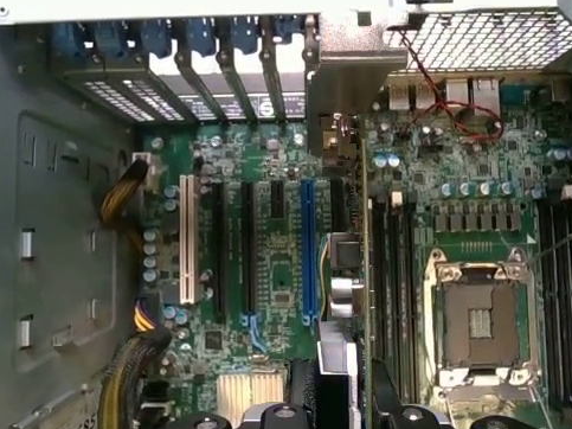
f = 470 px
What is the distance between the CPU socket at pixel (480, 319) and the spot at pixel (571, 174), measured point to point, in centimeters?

Approximately 12.0 cm

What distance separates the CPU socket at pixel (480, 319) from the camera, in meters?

Approximately 0.315 m

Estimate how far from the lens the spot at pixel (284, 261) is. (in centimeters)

Approximately 32.6 cm

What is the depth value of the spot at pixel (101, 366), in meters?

Approximately 0.282 m

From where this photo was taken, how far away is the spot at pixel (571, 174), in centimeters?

Approximately 31.6 cm

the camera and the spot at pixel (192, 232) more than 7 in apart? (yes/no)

Yes

